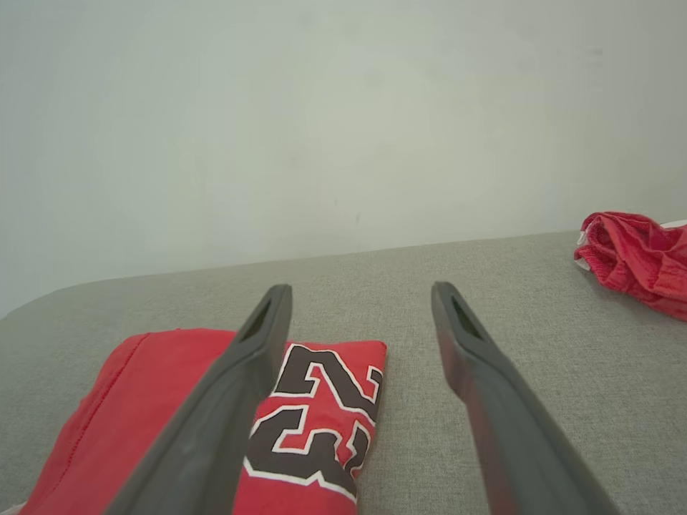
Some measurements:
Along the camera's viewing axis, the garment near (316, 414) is 0.199 metres out.
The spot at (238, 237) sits 0.716 metres from the camera.
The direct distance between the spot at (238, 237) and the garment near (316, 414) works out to 0.566 metres.
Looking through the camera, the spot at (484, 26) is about 0.498 metres away.
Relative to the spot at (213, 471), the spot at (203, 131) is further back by 0.585 metres.
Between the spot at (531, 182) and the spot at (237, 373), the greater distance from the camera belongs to the spot at (531, 182).
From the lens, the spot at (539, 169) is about 0.552 metres away.
